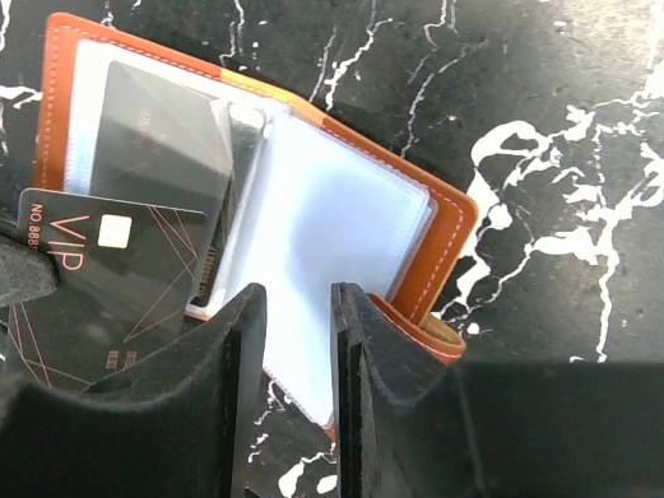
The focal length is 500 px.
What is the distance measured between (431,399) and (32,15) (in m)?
0.219

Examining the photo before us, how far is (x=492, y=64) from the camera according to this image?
0.148m

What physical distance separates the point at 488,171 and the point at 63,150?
0.485ft

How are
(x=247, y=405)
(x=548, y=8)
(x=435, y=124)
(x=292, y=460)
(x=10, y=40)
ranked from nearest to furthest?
(x=247, y=405) < (x=548, y=8) < (x=435, y=124) < (x=10, y=40) < (x=292, y=460)

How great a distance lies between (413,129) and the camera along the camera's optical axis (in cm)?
16.2

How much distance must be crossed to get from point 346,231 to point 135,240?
0.220ft

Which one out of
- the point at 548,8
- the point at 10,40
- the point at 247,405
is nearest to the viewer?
the point at 247,405

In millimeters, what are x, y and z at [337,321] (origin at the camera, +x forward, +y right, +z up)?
(114, 1, -16)

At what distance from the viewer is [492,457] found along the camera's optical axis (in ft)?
0.102

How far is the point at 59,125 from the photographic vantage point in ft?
0.566

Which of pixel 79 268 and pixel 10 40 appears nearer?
pixel 79 268

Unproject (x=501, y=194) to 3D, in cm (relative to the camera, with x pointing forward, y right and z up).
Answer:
(16.2, 5.5, 1.8)

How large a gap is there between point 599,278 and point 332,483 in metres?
0.151

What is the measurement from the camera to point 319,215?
0.168 meters

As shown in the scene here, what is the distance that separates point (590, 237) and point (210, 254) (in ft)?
0.433

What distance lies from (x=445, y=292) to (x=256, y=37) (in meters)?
0.110

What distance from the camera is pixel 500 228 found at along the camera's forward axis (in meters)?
0.166

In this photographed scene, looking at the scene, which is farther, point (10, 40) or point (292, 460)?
point (292, 460)

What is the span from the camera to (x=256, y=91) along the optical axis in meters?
0.166

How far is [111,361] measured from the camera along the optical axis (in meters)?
0.175

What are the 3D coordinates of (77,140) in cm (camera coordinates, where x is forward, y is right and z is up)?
(17.0, -8.8, 3.8)

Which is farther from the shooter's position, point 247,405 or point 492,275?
point 492,275

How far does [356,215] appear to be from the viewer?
0.159 m
